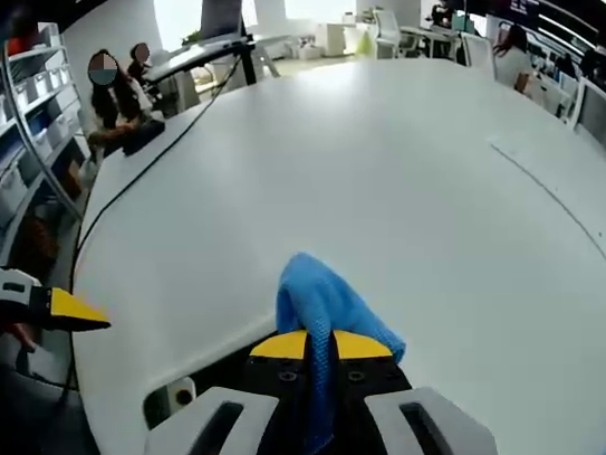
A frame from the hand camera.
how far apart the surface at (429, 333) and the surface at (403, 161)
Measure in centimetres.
17.6 cm
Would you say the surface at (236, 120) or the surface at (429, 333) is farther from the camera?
the surface at (236, 120)
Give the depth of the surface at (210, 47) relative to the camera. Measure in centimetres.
48.6 cm
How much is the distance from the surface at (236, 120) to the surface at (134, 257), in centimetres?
25.8 cm
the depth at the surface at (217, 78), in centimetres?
299.5 cm
